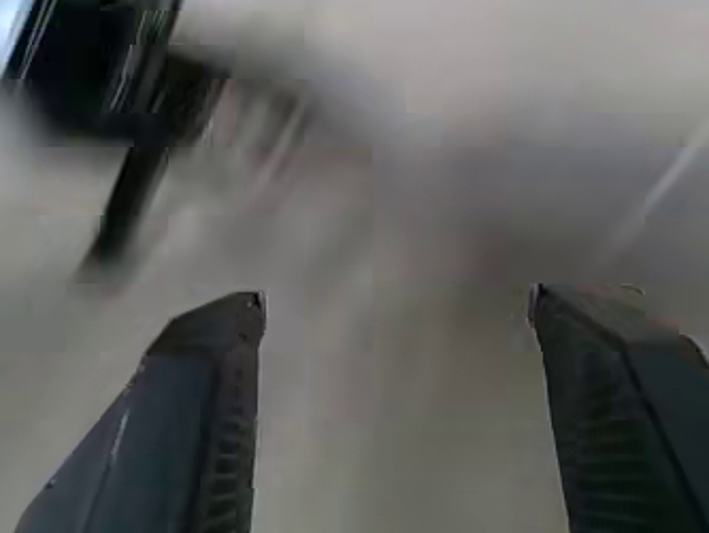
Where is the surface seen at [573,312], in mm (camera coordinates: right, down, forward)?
(23, 5, 87)

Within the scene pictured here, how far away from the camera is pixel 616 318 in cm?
8.3

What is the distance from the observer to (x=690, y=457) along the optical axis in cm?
6.4

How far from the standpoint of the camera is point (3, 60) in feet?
0.731

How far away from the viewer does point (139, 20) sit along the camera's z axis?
228 mm

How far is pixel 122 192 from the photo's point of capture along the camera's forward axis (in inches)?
10.13

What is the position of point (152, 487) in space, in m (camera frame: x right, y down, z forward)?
(-0.015, 0.016, 0.063)

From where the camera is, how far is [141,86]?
23.5 cm

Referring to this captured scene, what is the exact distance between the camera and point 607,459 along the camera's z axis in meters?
0.074

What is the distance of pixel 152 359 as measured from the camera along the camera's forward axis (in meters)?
0.077

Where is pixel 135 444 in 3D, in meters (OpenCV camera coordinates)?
(-0.017, 0.014, 0.067)

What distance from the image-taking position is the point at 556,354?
9.3 centimetres
